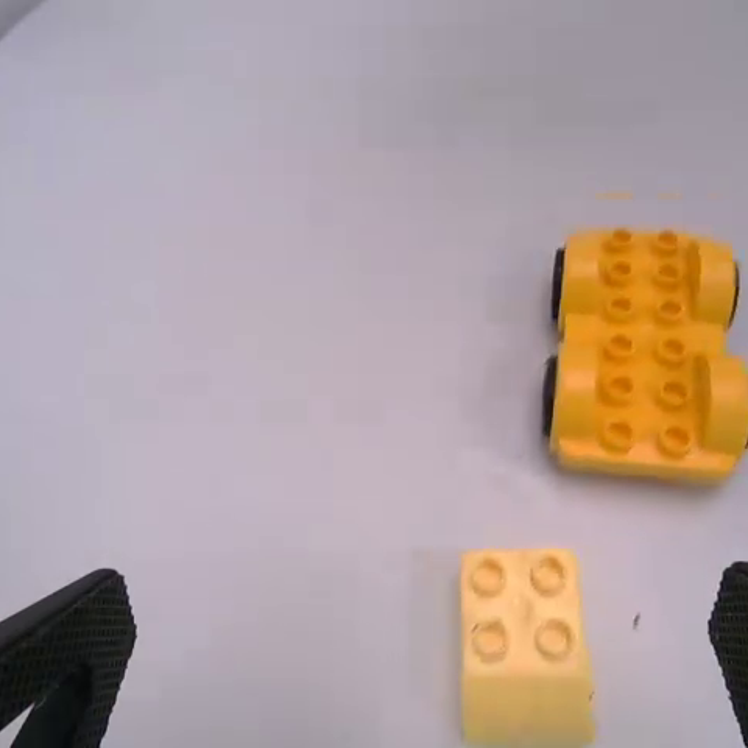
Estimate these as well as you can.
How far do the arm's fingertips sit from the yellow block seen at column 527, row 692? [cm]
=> 7.4 cm.
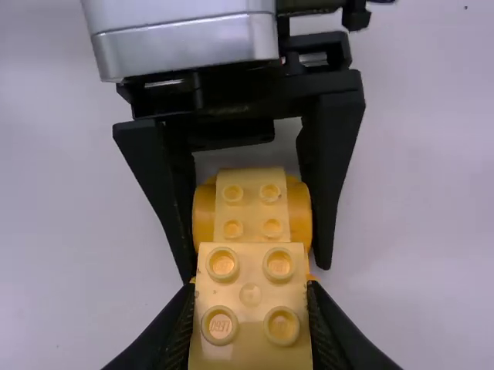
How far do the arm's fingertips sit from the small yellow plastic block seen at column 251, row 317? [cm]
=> 1.5 cm.
